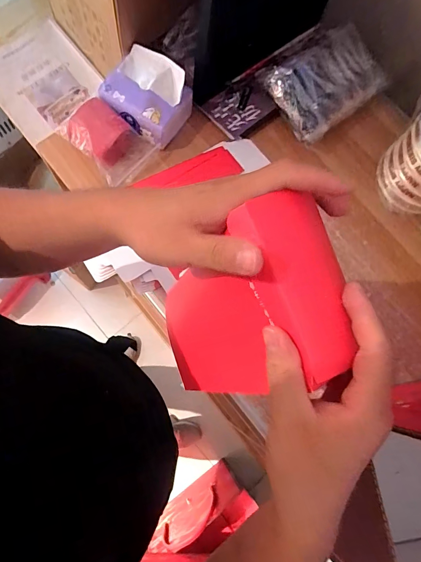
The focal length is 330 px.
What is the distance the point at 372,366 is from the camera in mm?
184

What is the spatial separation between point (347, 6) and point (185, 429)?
4.058 feet

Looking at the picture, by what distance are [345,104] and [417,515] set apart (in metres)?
0.662

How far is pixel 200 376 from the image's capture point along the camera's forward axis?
32.2cm

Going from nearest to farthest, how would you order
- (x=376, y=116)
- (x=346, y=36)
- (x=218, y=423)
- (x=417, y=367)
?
1. (x=417, y=367)
2. (x=346, y=36)
3. (x=376, y=116)
4. (x=218, y=423)

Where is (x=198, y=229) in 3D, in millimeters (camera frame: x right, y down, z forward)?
(-8, -30, 204)

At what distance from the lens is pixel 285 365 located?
0.191 meters

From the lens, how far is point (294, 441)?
18.5 cm

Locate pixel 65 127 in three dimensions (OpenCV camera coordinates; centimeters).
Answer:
(-25.4, -25.9, 57.1)

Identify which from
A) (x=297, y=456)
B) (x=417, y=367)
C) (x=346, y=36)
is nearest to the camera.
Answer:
(x=297, y=456)

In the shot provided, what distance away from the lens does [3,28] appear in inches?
29.02

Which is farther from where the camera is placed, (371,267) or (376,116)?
(376,116)

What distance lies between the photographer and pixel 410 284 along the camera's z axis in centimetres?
60.9

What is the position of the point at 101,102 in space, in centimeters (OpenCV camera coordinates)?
(-19.1, -29.9, 57.8)

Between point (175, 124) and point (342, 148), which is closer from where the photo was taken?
point (175, 124)

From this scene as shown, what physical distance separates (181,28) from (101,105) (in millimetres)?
195

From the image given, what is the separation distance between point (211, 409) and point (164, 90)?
1.067m

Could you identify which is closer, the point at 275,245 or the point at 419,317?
the point at 275,245

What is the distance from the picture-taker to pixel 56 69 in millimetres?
700

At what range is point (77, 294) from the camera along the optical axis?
1.314 meters

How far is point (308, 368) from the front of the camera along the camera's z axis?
19.4 centimetres

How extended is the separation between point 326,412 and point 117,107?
58.5 centimetres

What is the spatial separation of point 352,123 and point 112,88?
44.2 cm
